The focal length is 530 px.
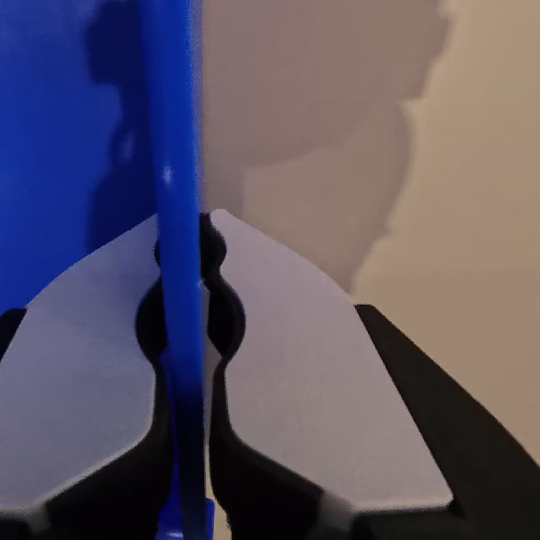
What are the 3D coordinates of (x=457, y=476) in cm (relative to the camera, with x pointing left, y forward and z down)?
(-2.3, 7.2, 2.6)

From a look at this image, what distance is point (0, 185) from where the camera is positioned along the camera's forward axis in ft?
0.562

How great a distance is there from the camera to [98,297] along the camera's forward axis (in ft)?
0.314

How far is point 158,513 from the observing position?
7.9cm

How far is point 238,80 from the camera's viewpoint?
0.153 m

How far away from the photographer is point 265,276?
0.105 m

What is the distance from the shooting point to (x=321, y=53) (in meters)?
0.149

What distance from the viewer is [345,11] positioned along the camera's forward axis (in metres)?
0.142

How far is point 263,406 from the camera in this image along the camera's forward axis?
0.079 meters

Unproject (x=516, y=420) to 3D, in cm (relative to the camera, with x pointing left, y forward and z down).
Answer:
(-10.0, 24.1, 6.2)

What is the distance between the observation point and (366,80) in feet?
0.503
